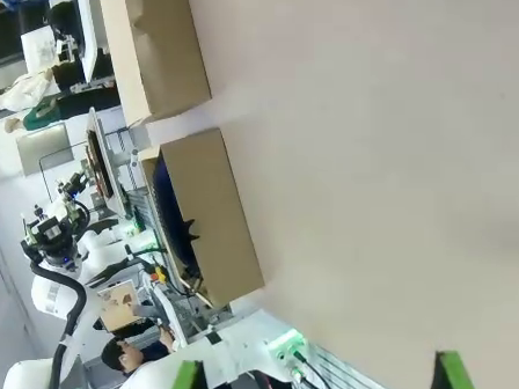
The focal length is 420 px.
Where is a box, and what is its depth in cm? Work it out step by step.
Pixel: (197, 162)
Edge pixels: (178, 140), (227, 302)
Apparent size = √((227 − 178)² + (302 − 140)²) = 169 px
Real size ≈ 23.4 cm
Distance = focal length × real size / apparent size = 420 × 23.4 / 169 = 58.2 cm
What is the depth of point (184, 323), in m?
2.523
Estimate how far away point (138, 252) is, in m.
2.205
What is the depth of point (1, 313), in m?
4.101
